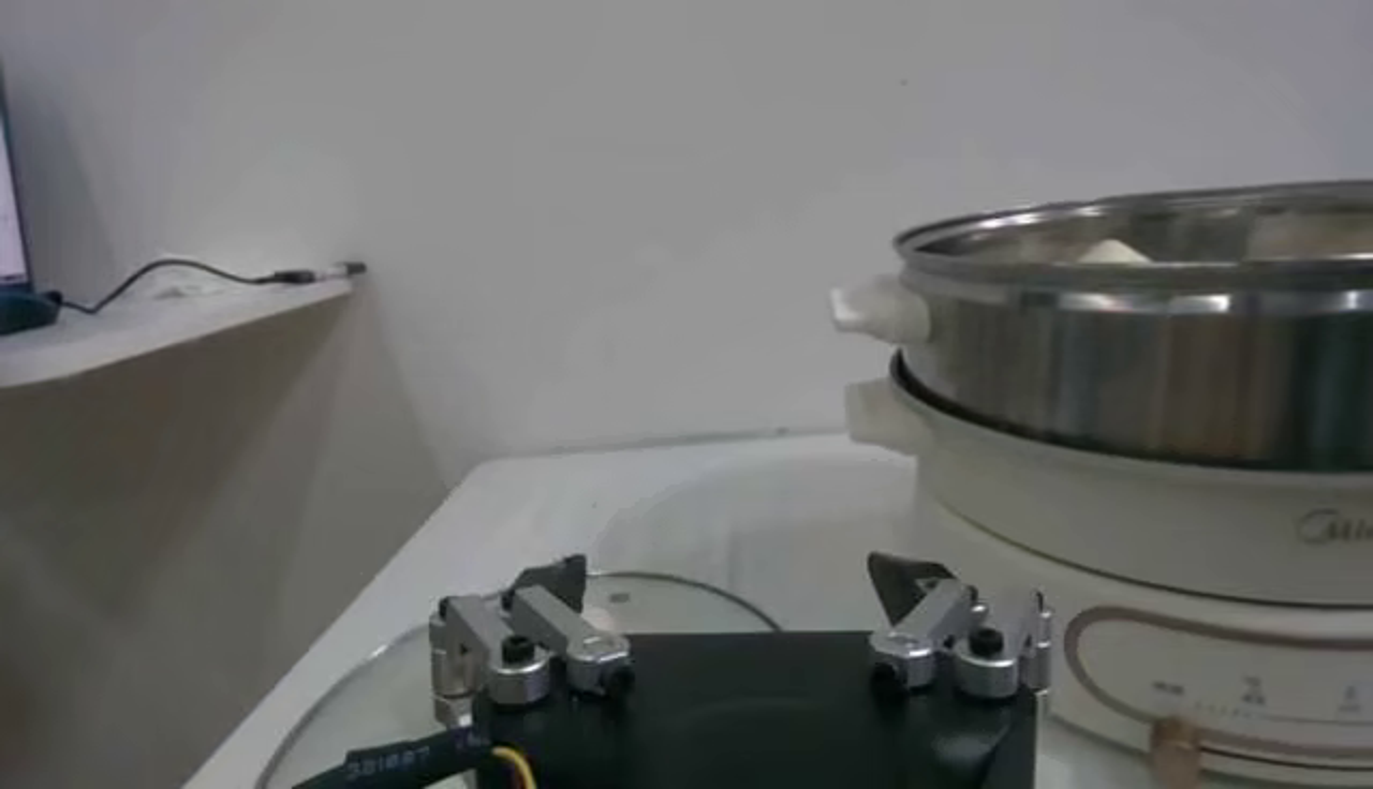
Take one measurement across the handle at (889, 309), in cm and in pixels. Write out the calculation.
Physical span ≈ 4.8 cm
Edges: (831, 309), (927, 309)
Span in pixels = 927 − 831 = 96 px
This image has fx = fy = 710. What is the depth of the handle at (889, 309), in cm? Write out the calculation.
Depth = focal length × physical span ÷ span in pixels = 710 × 4.8 ÷ 96 = 35.5 cm
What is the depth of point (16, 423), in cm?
79.4
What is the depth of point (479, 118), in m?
0.662
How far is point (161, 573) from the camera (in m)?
0.845
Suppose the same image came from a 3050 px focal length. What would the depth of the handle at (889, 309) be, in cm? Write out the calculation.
Depth = focal length × physical span ÷ span in pixels = 3050 × 4.8 ÷ 96 = 152.5 cm
